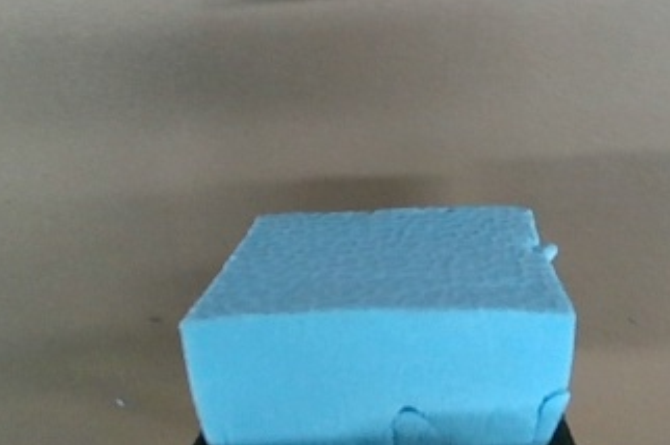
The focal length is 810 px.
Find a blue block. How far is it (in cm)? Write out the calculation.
Location: (379, 356)
Opposite edges: (200, 417), (560, 417)
Size in pixels = 560 - 200 = 360 px
True size ~ 5.5 cm
Depth = focal length * true size / size in pixels = 810 * 5.5 / 360 = 12.4 cm
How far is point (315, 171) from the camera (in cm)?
23.6
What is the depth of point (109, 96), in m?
0.234
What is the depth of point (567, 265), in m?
0.239
